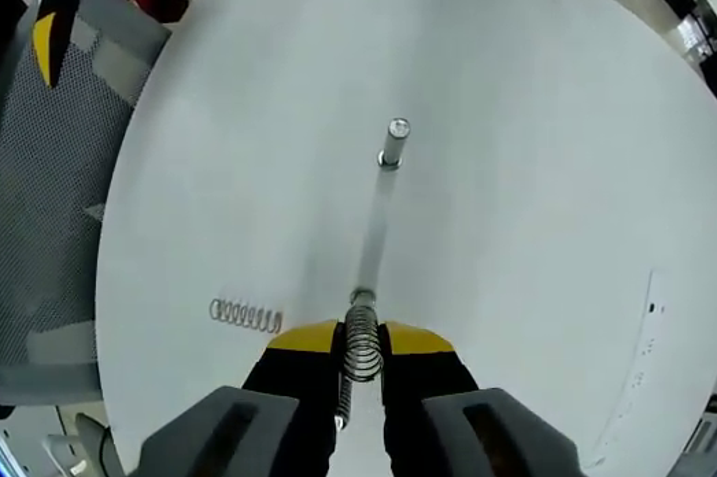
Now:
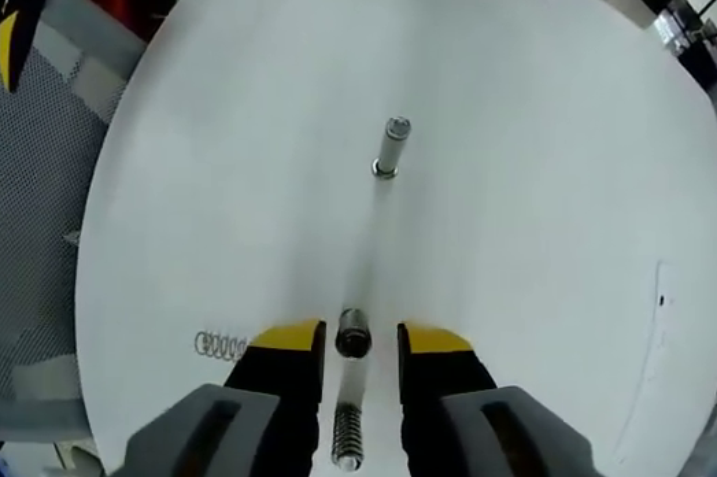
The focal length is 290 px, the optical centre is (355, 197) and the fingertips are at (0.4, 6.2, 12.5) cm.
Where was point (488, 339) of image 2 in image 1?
[479, 335]
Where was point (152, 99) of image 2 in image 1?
[176, 87]
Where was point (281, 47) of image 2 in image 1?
[300, 41]
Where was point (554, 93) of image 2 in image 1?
[559, 97]
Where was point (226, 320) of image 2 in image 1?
[240, 291]
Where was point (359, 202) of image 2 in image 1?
[365, 190]
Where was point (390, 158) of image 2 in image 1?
[394, 151]
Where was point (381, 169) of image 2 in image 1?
[386, 160]
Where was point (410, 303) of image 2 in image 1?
[410, 294]
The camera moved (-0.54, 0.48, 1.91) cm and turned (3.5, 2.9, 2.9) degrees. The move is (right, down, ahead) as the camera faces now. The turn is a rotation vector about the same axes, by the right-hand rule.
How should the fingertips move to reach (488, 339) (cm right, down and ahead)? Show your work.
Match in image 1: (479, 335)
Lens distortion: too large to triangulate
Estimated depth ≈ 16.1 cm
Right of the camera ≈ 8.8 cm
Down from the camera ≈ 9.4 cm
From the fingertips = (right, down, depth) − fingertips = (8.8, 9.4, 16.1) − (0.4, 6.2, 12.5) = (8.4, 3.2, 3.6) cm
Would the fingertips close on that exact spot? no
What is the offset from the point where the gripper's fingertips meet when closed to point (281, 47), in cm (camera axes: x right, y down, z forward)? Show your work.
Match in image 1: (300, 41)
Lens distortion: noticeable, but triangulation still works here
With the camera's turn undone = (300, 41) rotated by (-3.5, -2.9, -2.9) degrees = (279, 65)
Disparity in y = 65 − 47 = 18 px
Pixels from centre = 65 − 197 = -132 px
Depth = (focal length × move down − pixels from centre × move ahead) ÷ disparity = (290 × 0.48 − (-132) × 1.91) ÷ 18 = (139.2 − (-252.12)) ÷ 18 = 391.32 ÷ 18 = 21.7 cm
Right of the camera ≈ -6.3 cm
Down from the camera ≈ -12.7 cm
From the fingertips = (right, down, depth) − fingertips = (-6.3, -12.7, 21.7) − (0.4, 6.2, 12.5) = (-6.7, -18.9, 9.2) cm
Would the fingertips close on that exact spot? no
